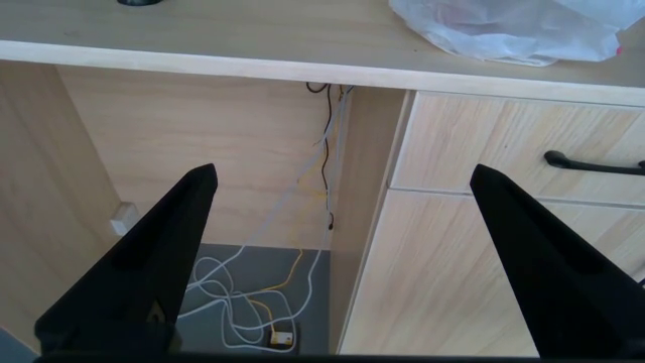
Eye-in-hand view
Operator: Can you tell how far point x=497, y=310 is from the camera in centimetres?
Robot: 62
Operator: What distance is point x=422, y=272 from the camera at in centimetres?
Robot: 55
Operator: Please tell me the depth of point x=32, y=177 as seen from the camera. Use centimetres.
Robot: 76
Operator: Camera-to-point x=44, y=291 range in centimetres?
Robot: 88
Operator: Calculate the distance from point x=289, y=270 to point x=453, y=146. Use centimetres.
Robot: 90
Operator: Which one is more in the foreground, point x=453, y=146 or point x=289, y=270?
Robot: point x=453, y=146
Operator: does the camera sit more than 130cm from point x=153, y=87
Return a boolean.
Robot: False
